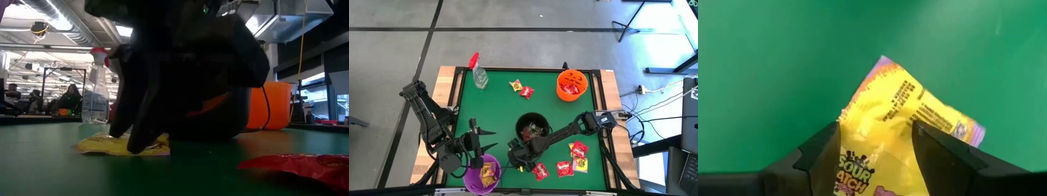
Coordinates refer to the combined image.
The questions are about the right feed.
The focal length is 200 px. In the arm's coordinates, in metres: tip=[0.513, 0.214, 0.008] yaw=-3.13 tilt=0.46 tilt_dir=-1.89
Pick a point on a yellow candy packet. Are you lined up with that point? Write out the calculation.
Yellow candy packet: at (906, 142)
Going straight down, the gripper lands at: (875, 132)
Offset right in the picture ≈ 0.016 m
Offset up in the picture ≈ -0.004 m
Picture right, in the arm's axes = (cos(yaw), sin(yaw)) = (cos(-3.13), sin(-3.13)) = (-1.000, -0.012)
Picture up, in the arm's axes = (-sin(yaw), cos(yaw)) = (0.012, -1.000)
Move = offset right × picture right + offset up × picture up = 0.016 × (-1.000, -0.012) + (-0.004) × (0.012, -1.000) = (-0.016, 0.004) m
New position = tip + move = (0.513, 0.214) + (-0.016, 0.004) = (0.497, 0.218) m
Length of the move = √((-0.016)² + 0.004²) = 0.016 m
Lined up (within 0.02 m)? 0.016 < 0.02, so yes
